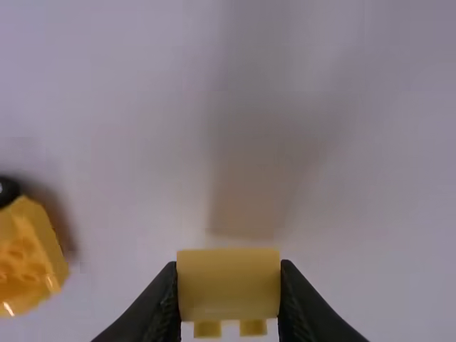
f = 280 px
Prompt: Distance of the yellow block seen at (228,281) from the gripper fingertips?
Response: 0.4 inches

